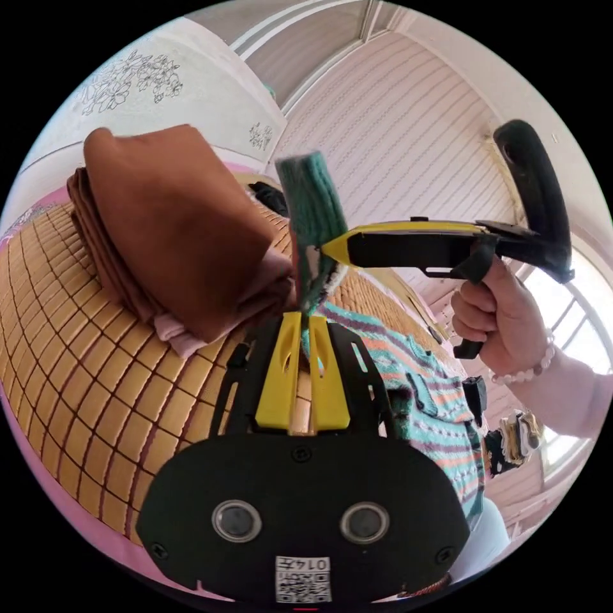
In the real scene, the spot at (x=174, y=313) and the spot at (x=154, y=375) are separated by 6.6 cm, point to point.
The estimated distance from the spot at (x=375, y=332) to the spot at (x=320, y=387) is 35.6 cm.
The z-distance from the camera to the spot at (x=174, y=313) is 13.9 cm.
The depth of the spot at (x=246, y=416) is 6.1 cm.
